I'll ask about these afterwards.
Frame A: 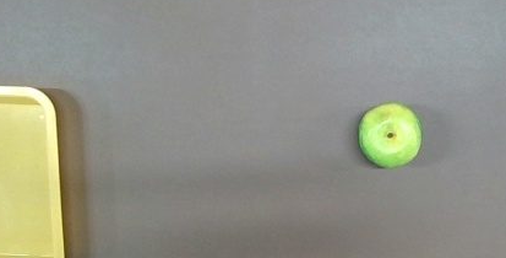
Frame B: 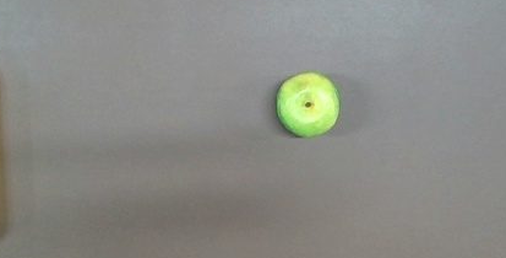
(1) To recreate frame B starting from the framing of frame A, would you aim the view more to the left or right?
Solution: Right
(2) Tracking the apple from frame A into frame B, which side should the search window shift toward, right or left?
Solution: Left
